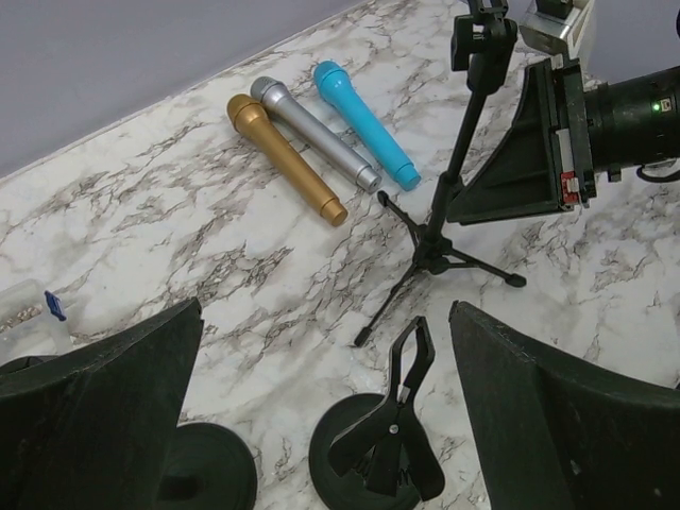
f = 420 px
### How far into the scene is pixel (x=276, y=492), counting from the camera?
0.36 metres

### What distance separates pixel (x=612, y=432) from pixel (x=320, y=243)?
0.44 metres

### how far behind pixel (x=81, y=402), depth-wise, is pixel (x=320, y=243)?
0.41 metres

### Judging from the image, how far is pixel (x=78, y=40) from pixel (x=64, y=477)?
0.59 metres

### Of pixel (x=78, y=40) and pixel (x=48, y=408), which has the smaller depth?
Pixel (x=48, y=408)

### How much is the distance from pixel (x=81, y=402) to pixel (x=48, y=408)?
0.01 metres

